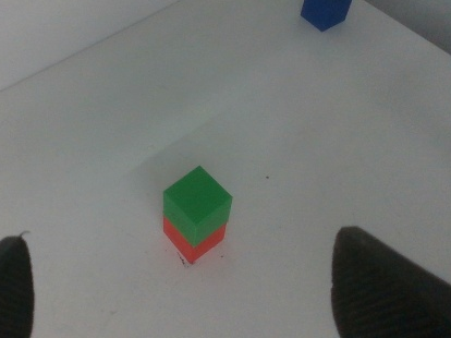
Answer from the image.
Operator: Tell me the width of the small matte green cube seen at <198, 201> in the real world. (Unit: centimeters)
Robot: Looks like 6.3 cm.
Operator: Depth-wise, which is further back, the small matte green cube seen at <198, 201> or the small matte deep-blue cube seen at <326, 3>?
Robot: The small matte deep-blue cube, I'd say.
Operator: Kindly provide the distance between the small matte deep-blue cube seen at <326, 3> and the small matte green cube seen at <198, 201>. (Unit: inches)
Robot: roughly 16.8 in
